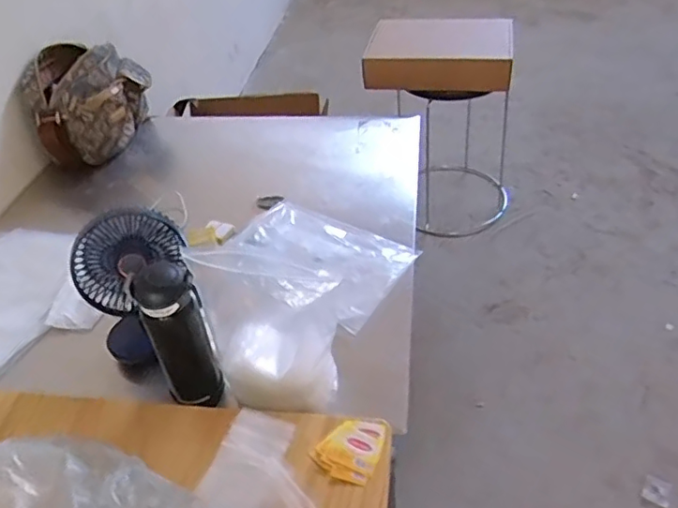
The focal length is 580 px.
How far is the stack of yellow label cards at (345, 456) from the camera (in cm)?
64.3
